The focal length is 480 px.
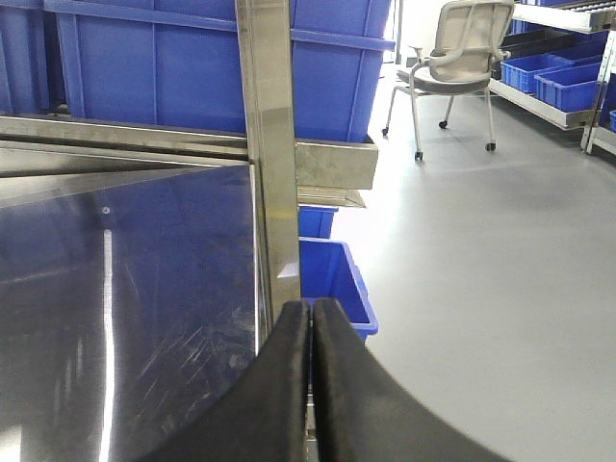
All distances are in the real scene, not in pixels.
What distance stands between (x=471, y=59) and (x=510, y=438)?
86.13 inches

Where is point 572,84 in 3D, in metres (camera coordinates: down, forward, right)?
(-0.882, 3.180, 1.772)

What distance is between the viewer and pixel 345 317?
0.10m

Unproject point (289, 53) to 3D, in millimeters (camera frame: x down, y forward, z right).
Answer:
(-202, 589, -19)

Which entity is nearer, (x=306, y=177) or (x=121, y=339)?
(x=121, y=339)

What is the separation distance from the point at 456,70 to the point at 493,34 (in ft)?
0.86

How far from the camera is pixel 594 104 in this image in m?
2.83

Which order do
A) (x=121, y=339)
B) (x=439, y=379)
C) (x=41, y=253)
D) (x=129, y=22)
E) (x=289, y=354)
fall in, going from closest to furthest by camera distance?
(x=289, y=354) → (x=121, y=339) → (x=41, y=253) → (x=129, y=22) → (x=439, y=379)

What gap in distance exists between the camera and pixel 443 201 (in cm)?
236.5

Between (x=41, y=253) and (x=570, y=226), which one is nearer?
(x=41, y=253)

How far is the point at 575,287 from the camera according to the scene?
5.593 ft

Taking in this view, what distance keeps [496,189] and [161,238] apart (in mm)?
2318

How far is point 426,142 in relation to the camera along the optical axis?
3135 mm

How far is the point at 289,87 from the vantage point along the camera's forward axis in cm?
61.0

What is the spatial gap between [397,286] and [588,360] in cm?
61.9

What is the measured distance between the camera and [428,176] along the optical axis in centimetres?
264.8

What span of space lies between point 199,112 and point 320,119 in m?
0.18

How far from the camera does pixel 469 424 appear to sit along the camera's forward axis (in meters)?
1.19

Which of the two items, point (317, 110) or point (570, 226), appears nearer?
point (317, 110)

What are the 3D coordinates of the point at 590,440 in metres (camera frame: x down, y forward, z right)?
(0.534, 1.142, 0.682)

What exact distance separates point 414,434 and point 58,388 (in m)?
0.30

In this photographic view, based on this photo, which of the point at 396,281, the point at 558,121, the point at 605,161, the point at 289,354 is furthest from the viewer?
the point at 558,121

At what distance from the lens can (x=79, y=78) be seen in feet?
2.25
